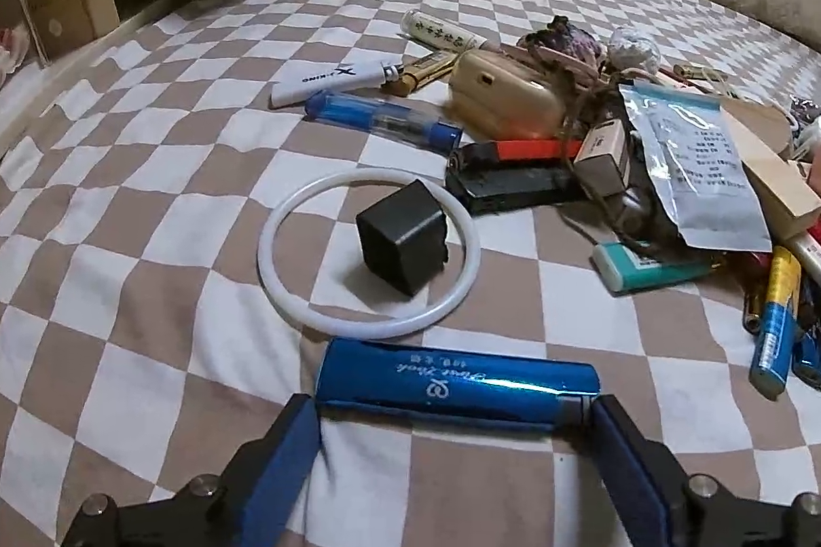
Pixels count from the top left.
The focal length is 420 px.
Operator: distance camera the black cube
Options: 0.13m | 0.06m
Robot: 0.13m
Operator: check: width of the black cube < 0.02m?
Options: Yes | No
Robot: No
